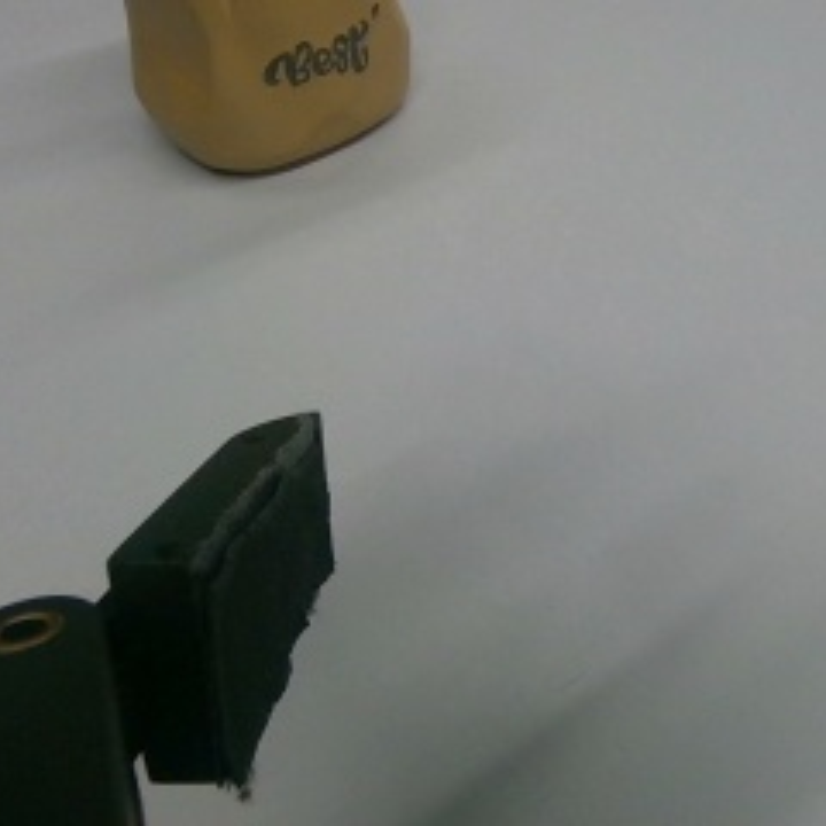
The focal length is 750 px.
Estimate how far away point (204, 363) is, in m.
0.192
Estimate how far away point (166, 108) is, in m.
0.215
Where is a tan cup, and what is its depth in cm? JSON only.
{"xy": [266, 77], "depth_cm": 20.7}
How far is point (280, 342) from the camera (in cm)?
19.7
